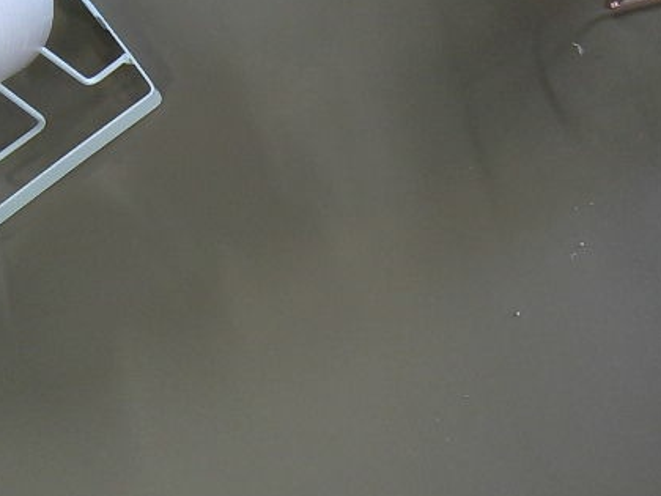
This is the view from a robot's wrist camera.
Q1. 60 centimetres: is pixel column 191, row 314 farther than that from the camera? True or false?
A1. false

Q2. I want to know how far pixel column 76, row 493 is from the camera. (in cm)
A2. 36.9 centimetres

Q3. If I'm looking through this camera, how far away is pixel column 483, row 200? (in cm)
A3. 38.2 centimetres

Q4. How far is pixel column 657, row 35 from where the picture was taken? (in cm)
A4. 39.2 centimetres

